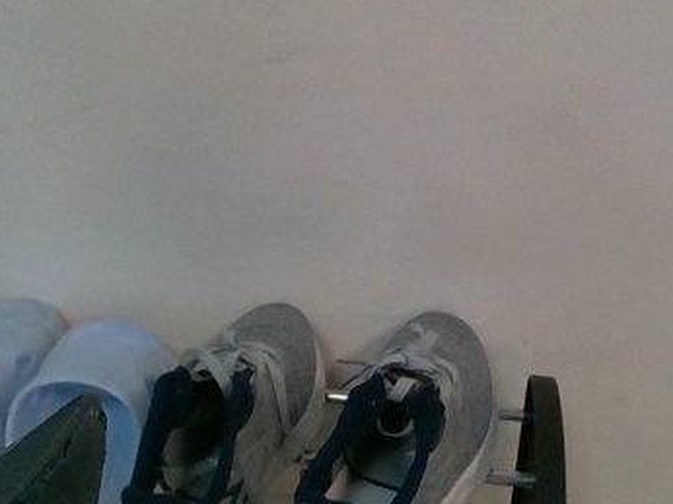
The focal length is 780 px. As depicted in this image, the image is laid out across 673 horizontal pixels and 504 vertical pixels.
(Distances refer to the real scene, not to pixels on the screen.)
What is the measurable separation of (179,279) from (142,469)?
0.214 m

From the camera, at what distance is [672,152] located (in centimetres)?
48.4

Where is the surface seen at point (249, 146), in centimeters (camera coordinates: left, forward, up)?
(5.9, 53.6, 7.2)

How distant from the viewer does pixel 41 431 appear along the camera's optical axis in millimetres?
91

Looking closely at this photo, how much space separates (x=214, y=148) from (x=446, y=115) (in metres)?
0.162

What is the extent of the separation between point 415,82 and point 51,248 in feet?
1.024

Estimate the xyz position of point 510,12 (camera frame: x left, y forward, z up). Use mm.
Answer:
(-105, 461, 144)

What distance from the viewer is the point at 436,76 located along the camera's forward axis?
0.488 m

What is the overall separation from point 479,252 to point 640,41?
172 mm

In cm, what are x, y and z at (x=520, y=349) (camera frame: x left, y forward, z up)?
(-13.6, 56.9, -7.2)

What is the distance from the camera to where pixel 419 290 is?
56.0 cm

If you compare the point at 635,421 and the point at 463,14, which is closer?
the point at 463,14

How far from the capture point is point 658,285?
0.522 m

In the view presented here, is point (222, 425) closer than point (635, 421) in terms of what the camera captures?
Yes

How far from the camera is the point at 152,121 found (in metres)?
0.542

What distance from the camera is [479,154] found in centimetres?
50.7

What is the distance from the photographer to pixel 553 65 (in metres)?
0.471

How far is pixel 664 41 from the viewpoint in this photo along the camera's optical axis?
453 mm

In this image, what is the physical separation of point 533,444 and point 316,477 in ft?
0.581

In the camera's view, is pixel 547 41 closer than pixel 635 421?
Yes

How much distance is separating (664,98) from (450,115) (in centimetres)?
13.2
